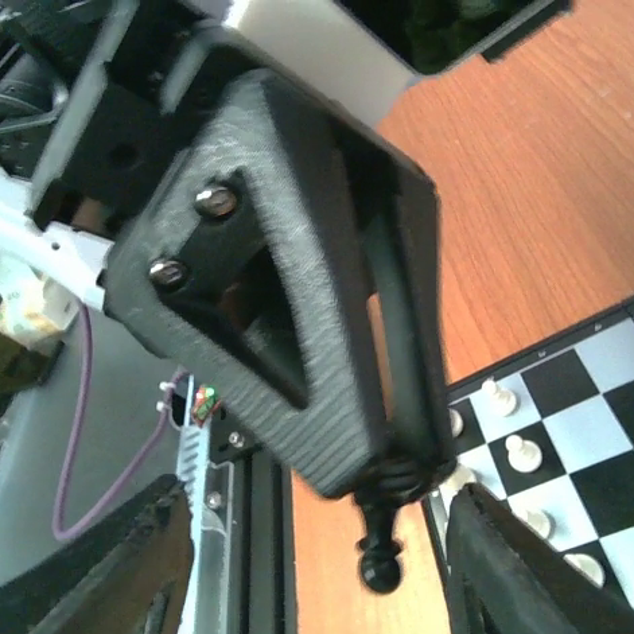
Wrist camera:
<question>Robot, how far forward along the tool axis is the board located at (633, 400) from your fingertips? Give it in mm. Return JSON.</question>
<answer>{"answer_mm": 138}</answer>
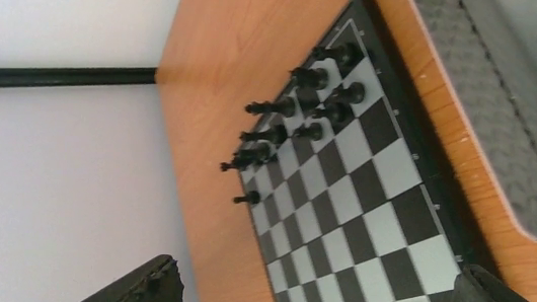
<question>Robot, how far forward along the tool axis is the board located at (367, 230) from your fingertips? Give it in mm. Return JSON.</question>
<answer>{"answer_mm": 159}</answer>
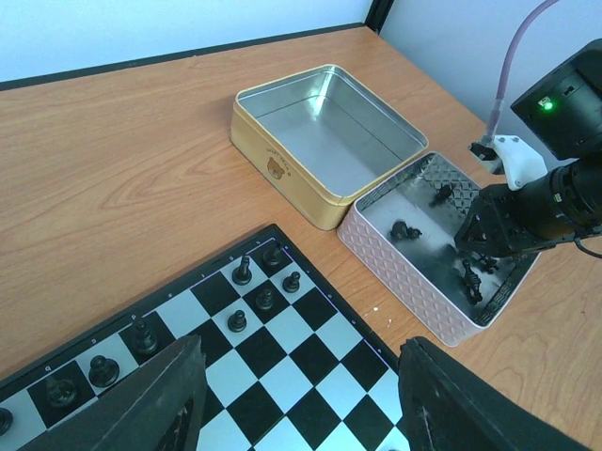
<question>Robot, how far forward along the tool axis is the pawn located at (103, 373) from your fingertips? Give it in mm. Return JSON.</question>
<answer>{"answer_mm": 113}</answer>
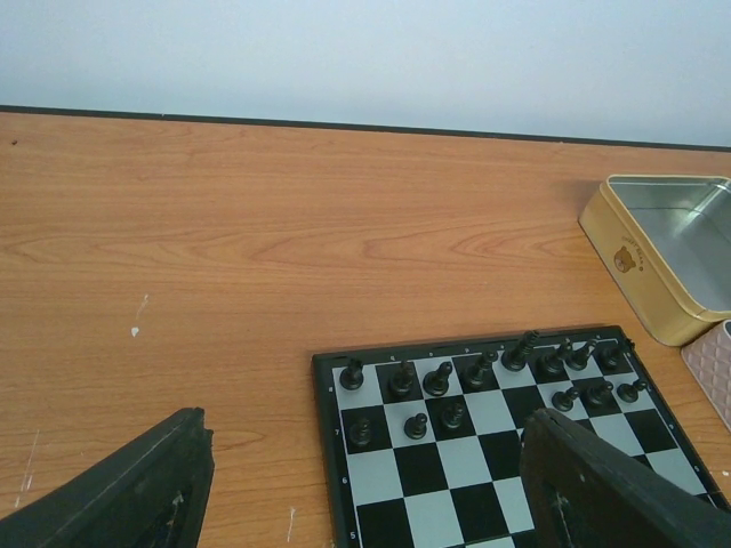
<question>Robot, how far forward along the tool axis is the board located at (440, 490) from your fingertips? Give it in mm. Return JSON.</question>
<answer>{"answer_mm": 135}</answer>
